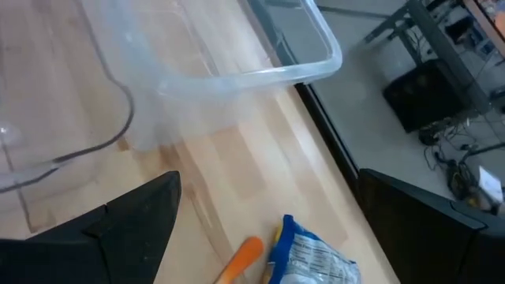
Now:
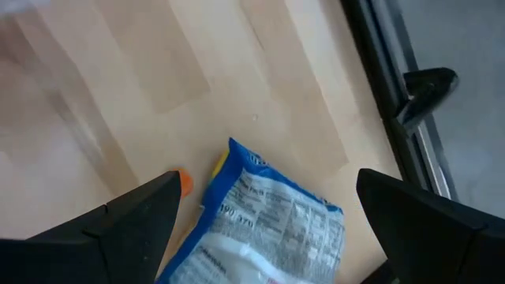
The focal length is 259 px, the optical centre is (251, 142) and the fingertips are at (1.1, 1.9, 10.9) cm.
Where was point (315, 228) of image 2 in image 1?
[347, 270]
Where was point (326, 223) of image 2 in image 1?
[352, 269]
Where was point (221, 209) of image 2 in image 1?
[289, 260]
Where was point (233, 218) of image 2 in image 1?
[297, 265]
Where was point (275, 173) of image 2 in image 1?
[315, 236]
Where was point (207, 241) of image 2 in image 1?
[284, 282]
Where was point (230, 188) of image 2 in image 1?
[290, 246]
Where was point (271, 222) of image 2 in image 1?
[319, 269]
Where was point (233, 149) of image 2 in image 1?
[287, 221]
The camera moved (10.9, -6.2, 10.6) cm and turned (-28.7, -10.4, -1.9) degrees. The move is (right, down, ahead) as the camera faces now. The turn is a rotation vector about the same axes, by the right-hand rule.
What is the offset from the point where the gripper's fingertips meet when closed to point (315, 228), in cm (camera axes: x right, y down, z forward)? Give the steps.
Match in image 1: (347, 270)
Lens distortion: small
Without the rotation = (347, 270) rotated by (28.7, 10.4, 1.9) degrees = (389, 139)
Shift in y = 139 − 228 = -89 px
Pixels from centre = 139 − 142 = -3 px
Depth = (focal length × move down − pixels from centre × move ahead) / shift = (259 × (-6.2) − (-3) × 10.6) / (-89) = (-1605.8 − (-31.8)) / (-89) = -1574 / (-89) = 17.7 cm
Right of the camera = (x − centre x) × depth / focal length = (315 − 251) × 17.7 / 259 = 4.4 cm
Down from the camera = (y − centre y) × depth / focal length = (228 − 142) × 17.7 / 259 = 5.9 cm
From the fingertips = (right, down, depth) − fingertips = (4.4, 5.9, 17.7) − (1.1, 1.9, 10.9) = (3.3, 4.0, 6.8) cm
Between the fingers? no
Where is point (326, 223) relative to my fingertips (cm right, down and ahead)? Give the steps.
Match in image 1: (352, 269)
Lens distortion: small
Without the rotation = (352, 269) rotated by (28.7, 10.4, 1.9) degrees = (394, 138)
Shift in y = 138 − 223 = -85 px
Pixels from centre = 138 − 142 = -4 px
Depth = (focal length × move down − pixels from centre × move ahead) / shift = (259 × (-6.2) − (-4) × 10.6) / (-85) = (-1605.8 − (-42.4)) / (-85) = -1563.4 / (-85) = 18.4 cm
Right of the camera = (x − centre x) × depth / focal length = (326 − 251) × 18.4 / 259 = 5.3 cm
Down from the camera = (y − centre y) × depth / focal length = (223 − 142) × 18.4 / 259 = 5.8 cm
From the fingertips = (right, down, depth) − fingertips = (5.3, 5.8, 18.4) − (1.1, 1.9, 10.9) = (4.2, 3.9, 7.5) cm
Between the fingers? no
